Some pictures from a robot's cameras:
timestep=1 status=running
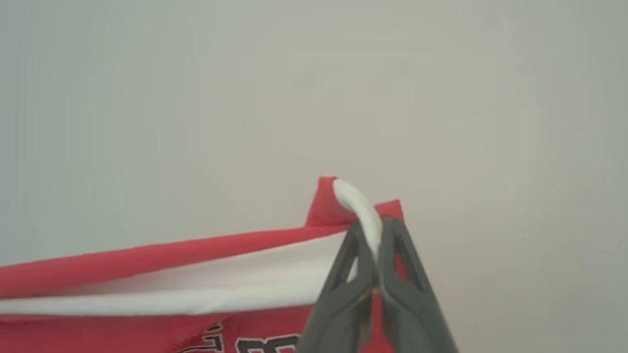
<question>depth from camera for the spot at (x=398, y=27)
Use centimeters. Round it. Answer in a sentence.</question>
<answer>The depth at the spot at (x=398, y=27) is 35 cm.</answer>
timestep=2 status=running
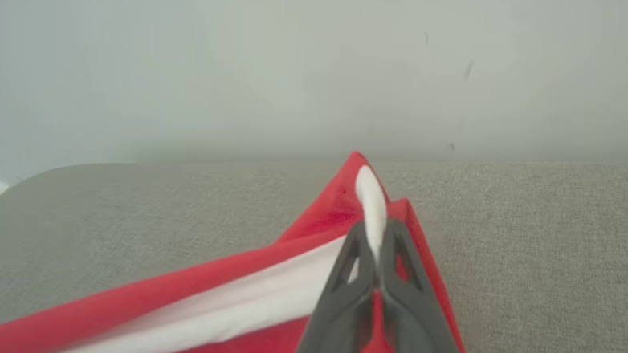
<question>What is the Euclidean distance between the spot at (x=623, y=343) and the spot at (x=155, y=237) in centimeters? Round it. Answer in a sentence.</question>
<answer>The estimated distance from the spot at (x=155, y=237) to the spot at (x=623, y=343) is 31 cm.</answer>
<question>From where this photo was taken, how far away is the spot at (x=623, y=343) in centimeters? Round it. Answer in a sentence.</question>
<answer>The spot at (x=623, y=343) sits 14 cm from the camera.</answer>
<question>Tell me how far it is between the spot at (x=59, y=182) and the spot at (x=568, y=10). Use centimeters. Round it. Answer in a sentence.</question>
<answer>The distance of the spot at (x=59, y=182) from the spot at (x=568, y=10) is about 53 cm.</answer>
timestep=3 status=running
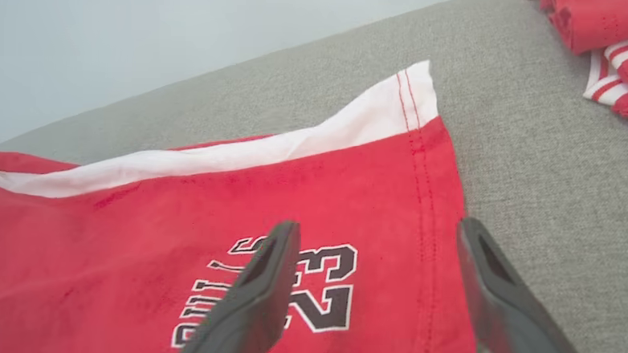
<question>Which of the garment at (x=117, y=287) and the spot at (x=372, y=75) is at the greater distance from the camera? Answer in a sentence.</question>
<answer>Measured from the camera, the farther of the garment at (x=117, y=287) and the spot at (x=372, y=75) is the spot at (x=372, y=75).</answer>
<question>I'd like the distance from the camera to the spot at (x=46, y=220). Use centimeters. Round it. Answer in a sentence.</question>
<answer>In camera coordinates, the spot at (x=46, y=220) has a depth of 23 cm.</answer>
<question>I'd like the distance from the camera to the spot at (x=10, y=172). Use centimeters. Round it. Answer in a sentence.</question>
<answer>The depth at the spot at (x=10, y=172) is 27 cm.</answer>
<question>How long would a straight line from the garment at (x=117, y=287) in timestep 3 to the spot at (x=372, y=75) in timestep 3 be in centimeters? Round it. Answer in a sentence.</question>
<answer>The actual distance between the garment at (x=117, y=287) in timestep 3 and the spot at (x=372, y=75) in timestep 3 is close to 20 cm.</answer>
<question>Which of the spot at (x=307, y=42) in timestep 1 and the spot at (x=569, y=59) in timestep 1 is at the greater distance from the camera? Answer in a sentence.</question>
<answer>Between the spot at (x=307, y=42) in timestep 1 and the spot at (x=569, y=59) in timestep 1, the more distant from the lens is the spot at (x=307, y=42) in timestep 1.</answer>
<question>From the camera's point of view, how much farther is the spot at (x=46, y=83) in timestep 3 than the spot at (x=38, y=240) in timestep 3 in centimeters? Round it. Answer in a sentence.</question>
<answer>Compared with the spot at (x=38, y=240) in timestep 3, the spot at (x=46, y=83) in timestep 3 is farther from the lens by 47 cm.</answer>
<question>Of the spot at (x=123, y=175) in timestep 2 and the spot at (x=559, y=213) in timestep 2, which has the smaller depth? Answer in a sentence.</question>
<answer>Measured from the camera, the closer of the spot at (x=123, y=175) in timestep 2 and the spot at (x=559, y=213) in timestep 2 is the spot at (x=559, y=213) in timestep 2.</answer>
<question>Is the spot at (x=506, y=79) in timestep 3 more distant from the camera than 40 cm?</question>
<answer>No</answer>
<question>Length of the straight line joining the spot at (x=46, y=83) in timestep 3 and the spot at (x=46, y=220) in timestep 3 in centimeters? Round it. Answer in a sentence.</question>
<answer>In the real scene, the spot at (x=46, y=83) in timestep 3 and the spot at (x=46, y=220) in timestep 3 are separated by 56 cm, point to point.</answer>
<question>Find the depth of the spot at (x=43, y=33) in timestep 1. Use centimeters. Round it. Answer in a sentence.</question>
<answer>The spot at (x=43, y=33) in timestep 1 appears at a camera distance of 46 cm.</answer>
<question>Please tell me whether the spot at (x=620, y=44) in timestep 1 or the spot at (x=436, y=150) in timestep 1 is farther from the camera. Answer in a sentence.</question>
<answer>Comparing the spot at (x=436, y=150) in timestep 1 and the spot at (x=620, y=44) in timestep 1, the more distant object is the spot at (x=436, y=150) in timestep 1.</answer>
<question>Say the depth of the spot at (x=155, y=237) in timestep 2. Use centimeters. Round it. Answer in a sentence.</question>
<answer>The depth at the spot at (x=155, y=237) in timestep 2 is 32 cm.</answer>
